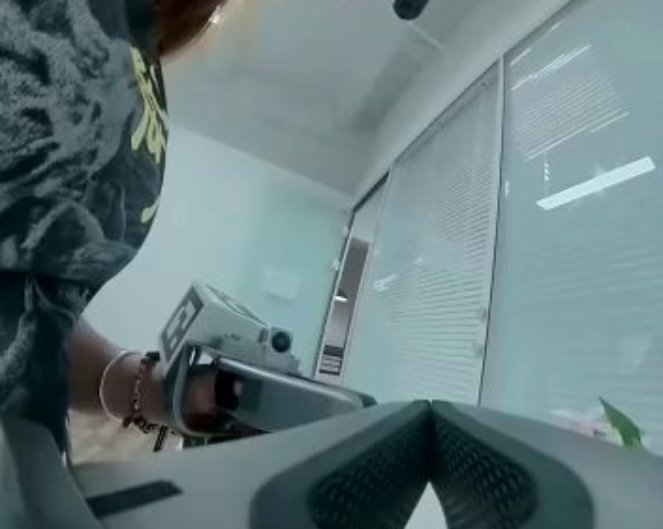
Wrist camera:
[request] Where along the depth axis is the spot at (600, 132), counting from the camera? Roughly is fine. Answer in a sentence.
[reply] The spot at (600, 132) appears at a camera distance of 0.42 m.
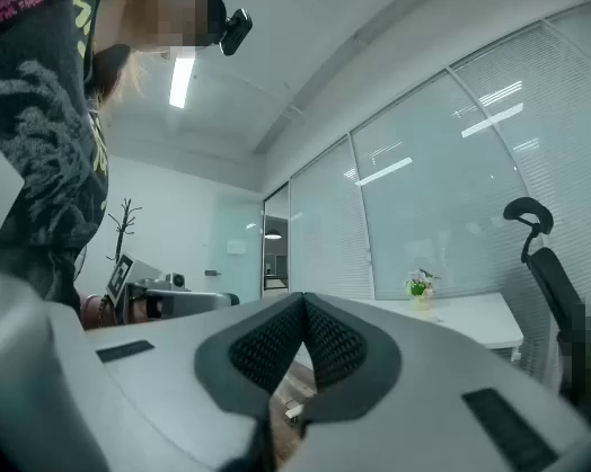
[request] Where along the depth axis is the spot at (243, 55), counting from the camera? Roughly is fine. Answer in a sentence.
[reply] The spot at (243, 55) appears at a camera distance of 1.22 m.
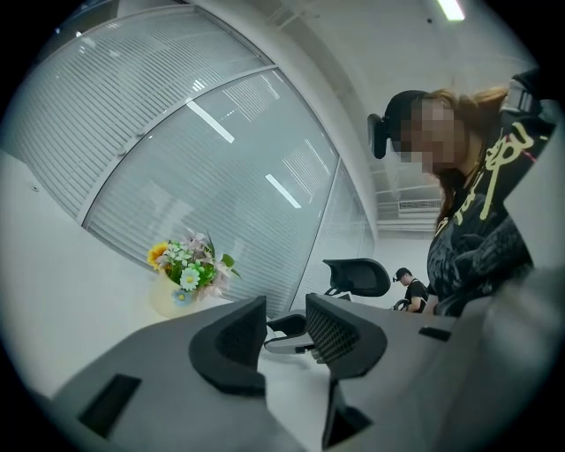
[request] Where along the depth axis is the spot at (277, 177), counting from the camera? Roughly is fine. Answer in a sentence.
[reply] The spot at (277, 177) appears at a camera distance of 0.72 m.
